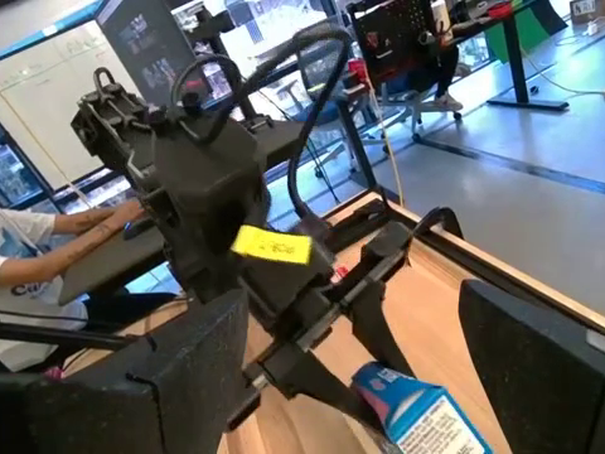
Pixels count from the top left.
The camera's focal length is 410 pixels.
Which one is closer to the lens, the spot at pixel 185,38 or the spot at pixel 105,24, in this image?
The spot at pixel 185,38.
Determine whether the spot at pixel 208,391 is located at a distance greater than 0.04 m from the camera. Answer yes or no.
Yes.
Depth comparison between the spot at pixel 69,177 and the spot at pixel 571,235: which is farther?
The spot at pixel 69,177.
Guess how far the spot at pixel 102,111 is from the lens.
0.45 m.
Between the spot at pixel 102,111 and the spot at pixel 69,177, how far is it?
2.81 m.
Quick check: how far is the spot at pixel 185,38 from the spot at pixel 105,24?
0.53 m.
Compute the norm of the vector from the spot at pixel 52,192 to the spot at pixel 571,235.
3.15 m.
